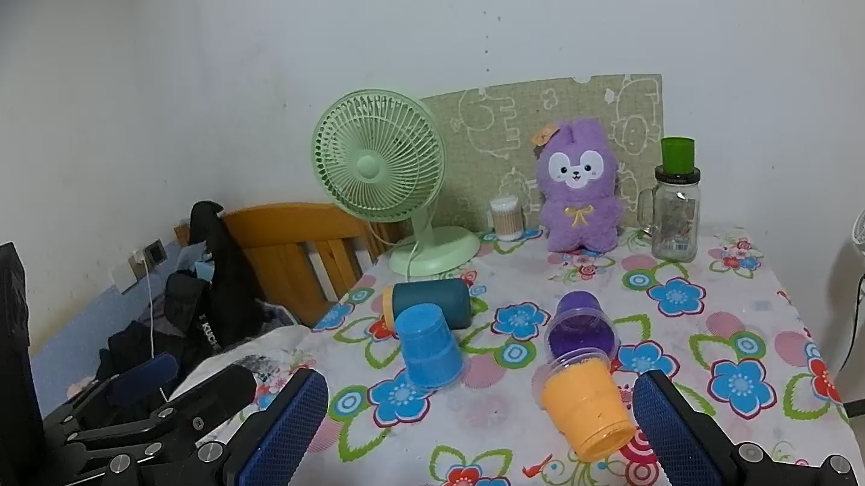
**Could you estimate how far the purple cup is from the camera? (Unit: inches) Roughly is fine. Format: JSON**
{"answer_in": 15}

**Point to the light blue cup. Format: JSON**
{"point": [430, 347]}

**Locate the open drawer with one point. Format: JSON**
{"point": null}

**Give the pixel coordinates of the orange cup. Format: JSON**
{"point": [585, 408]}

